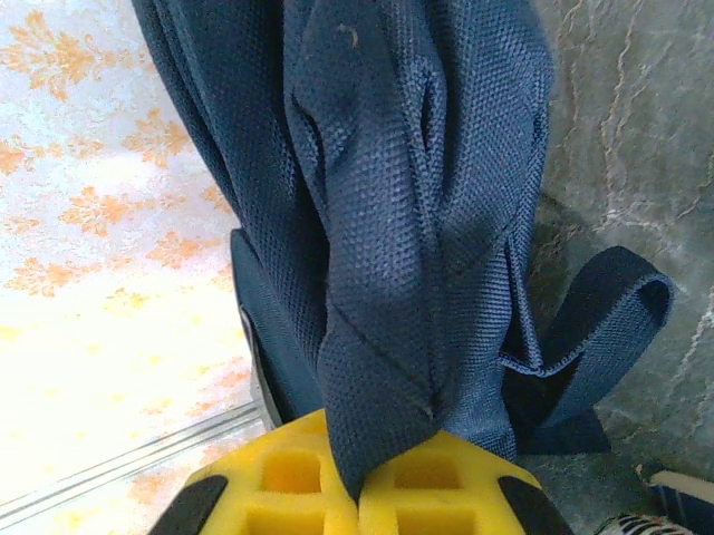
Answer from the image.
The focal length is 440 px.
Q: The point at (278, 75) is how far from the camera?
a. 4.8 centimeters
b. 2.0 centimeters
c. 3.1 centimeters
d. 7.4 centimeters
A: d.
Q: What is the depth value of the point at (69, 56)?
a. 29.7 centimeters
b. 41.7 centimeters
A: a.
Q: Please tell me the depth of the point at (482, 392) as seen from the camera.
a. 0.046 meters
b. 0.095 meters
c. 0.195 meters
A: b.
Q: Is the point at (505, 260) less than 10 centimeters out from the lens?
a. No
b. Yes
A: b.
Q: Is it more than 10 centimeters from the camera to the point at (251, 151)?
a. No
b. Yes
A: a.
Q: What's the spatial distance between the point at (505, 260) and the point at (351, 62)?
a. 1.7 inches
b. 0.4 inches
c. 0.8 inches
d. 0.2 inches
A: a.
